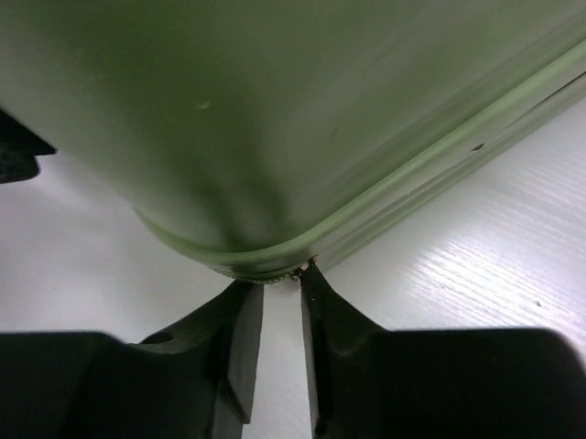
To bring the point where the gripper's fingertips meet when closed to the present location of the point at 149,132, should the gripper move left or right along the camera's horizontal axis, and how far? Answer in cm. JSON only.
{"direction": "left", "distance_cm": 2.3}

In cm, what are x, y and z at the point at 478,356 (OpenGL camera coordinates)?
(1.6, -1.2, -3.2)

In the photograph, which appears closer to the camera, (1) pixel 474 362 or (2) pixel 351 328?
(1) pixel 474 362

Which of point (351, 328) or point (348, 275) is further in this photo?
point (348, 275)

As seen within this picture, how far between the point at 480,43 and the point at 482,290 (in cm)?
17.6

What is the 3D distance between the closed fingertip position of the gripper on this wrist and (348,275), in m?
0.107

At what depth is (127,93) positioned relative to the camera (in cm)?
6.2

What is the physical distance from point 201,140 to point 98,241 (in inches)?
9.80

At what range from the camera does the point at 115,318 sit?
0.258 metres

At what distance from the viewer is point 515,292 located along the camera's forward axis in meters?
0.227

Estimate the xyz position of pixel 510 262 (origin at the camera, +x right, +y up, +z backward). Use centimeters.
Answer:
(14.0, -2.6, -23.3)

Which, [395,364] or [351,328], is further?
[351,328]

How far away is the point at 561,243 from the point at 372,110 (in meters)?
0.211

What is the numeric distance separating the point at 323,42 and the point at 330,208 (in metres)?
0.057

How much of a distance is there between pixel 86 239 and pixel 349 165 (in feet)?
0.831

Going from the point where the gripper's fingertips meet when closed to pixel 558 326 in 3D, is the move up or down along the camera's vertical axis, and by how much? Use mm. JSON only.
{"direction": "down", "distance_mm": 45}

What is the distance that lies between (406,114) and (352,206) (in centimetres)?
3.4

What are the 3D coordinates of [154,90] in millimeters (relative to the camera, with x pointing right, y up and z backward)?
(-24, 23, -62)

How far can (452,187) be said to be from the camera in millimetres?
254

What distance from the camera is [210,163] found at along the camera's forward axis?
0.078 m

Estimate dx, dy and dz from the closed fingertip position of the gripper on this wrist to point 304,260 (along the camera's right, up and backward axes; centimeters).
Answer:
(0.9, 0.6, 2.0)

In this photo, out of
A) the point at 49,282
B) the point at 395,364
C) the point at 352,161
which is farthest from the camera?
the point at 49,282

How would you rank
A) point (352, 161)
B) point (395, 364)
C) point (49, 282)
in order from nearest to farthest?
point (395, 364), point (352, 161), point (49, 282)

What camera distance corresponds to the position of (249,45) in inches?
2.46

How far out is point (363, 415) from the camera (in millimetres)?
39

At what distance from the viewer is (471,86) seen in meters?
0.115

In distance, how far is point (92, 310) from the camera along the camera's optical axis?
0.263 m
